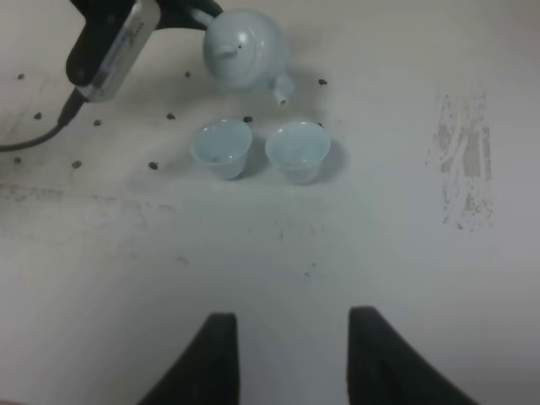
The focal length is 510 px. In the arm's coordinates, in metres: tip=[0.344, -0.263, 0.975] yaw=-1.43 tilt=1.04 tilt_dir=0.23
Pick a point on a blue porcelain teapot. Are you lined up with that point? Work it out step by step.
Blue porcelain teapot: pixel (245, 50)
Going straight down, the gripper lands: below the picture
Gap right in the picture ≈ -0.043 m
Gap up in the picture ≈ 0.304 m
Picture right, in the arm's axes = (cos(yaw), sin(yaw)) = (cos(-1.43), sin(-1.43)) = (0.140, -0.990)
Picture up, in the arm's axes = (-sin(yaw), cos(yaw)) = (0.990, 0.140)
Move = gap right × picture right + gap up × picture up = -0.043 × (0.140, -0.990) + 0.304 × (0.990, 0.140) = (0.295, 0.085) m
Goal = tip + move = (0.344, -0.263) + (0.295, 0.085) = (0.639, -0.178) m
Distance to move = √(0.295² + 0.085²) = 0.307 m
Lined up (within 0.02 m)? 0.307 ≥ 0.02, so no
